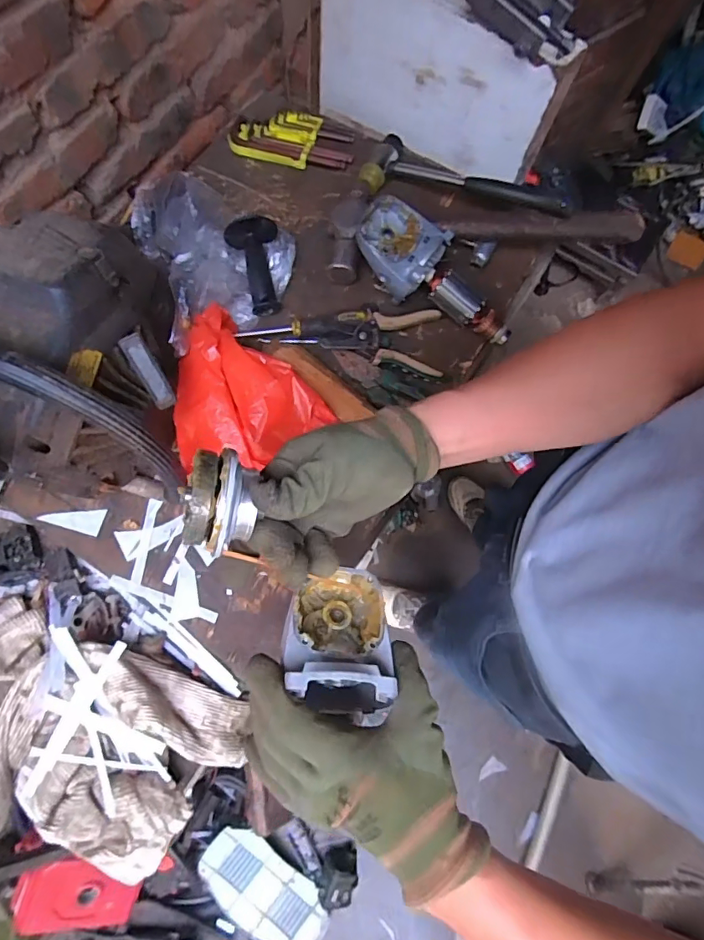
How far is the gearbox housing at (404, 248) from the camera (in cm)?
56.8
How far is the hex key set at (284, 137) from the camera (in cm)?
67.2
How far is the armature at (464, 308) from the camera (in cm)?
56.7
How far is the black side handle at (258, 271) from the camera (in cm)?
59.5
